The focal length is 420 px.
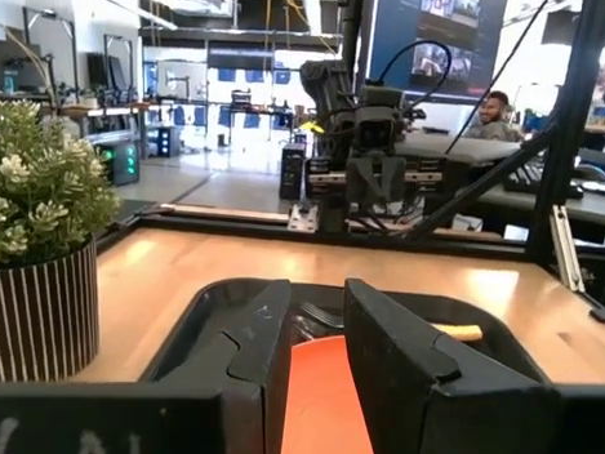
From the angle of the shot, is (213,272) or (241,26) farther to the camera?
(241,26)

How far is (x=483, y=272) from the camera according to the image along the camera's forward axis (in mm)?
692

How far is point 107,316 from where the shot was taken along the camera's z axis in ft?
1.514

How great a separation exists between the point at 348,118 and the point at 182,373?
2.066 feet

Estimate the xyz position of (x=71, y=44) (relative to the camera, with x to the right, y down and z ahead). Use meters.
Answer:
(-2.516, -1.990, 4.382)

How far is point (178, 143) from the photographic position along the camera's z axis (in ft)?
17.313

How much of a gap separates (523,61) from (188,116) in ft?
12.614

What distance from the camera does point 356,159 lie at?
0.544 meters

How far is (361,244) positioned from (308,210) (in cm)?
15.9

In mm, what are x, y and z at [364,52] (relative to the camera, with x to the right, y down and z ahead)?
(150, -427, 1034)

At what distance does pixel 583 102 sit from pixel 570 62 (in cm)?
6.4

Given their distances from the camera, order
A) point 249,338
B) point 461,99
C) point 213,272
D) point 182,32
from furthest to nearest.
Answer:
point 182,32 > point 461,99 > point 213,272 > point 249,338

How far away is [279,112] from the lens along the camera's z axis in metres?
5.239

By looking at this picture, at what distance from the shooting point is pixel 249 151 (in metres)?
5.333

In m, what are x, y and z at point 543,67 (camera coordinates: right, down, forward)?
(2.516, -1.667, 4.522)

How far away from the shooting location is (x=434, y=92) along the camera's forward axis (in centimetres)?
123.8

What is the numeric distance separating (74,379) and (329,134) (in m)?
0.486

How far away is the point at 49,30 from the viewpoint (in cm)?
418.8

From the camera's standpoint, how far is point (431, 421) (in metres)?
0.057

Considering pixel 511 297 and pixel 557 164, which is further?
pixel 557 164

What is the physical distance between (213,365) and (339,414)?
305 millimetres

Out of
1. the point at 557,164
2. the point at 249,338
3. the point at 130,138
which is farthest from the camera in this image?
the point at 130,138
